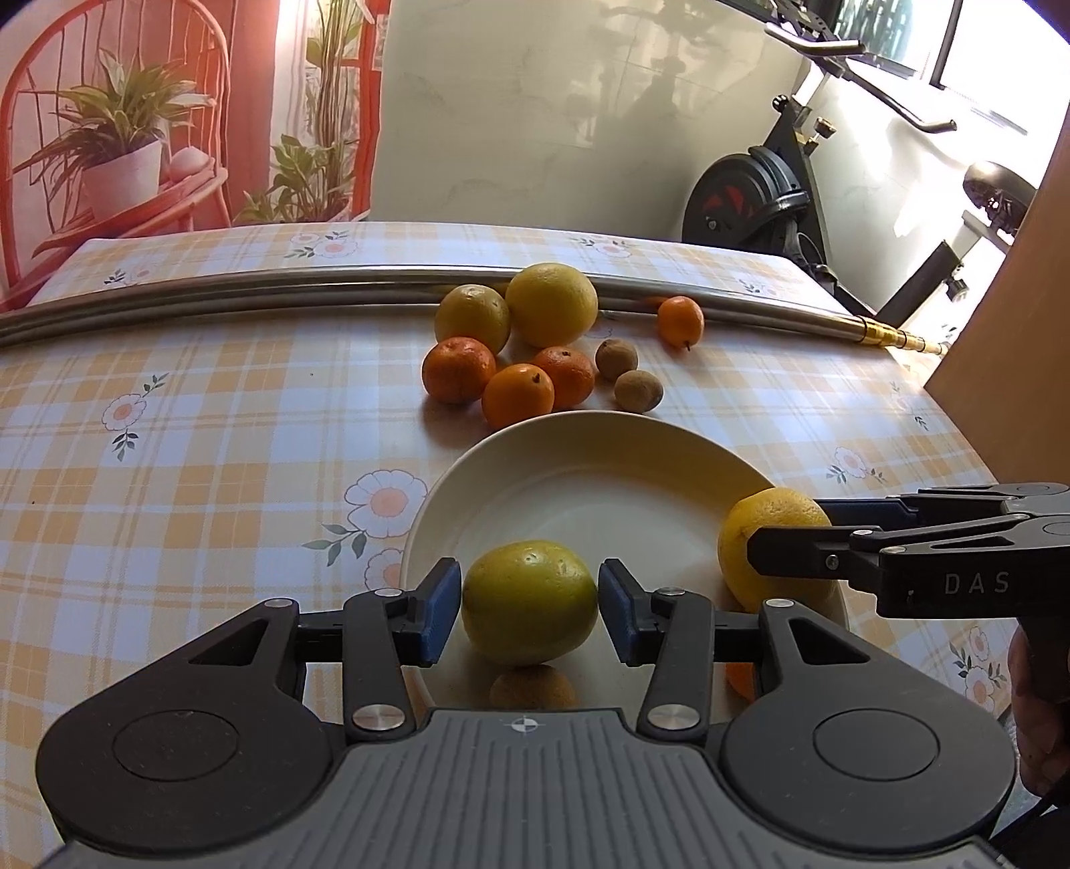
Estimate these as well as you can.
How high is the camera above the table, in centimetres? 18.7cm
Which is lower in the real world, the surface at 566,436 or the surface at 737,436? the surface at 737,436
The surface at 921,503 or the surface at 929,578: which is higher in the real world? the surface at 929,578
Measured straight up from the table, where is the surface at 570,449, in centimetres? 1.6cm
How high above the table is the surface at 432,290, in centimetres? 1.6cm
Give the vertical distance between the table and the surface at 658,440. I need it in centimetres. 2.1cm
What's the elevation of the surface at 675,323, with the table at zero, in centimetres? 1.9cm
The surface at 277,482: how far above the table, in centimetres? 0.0cm
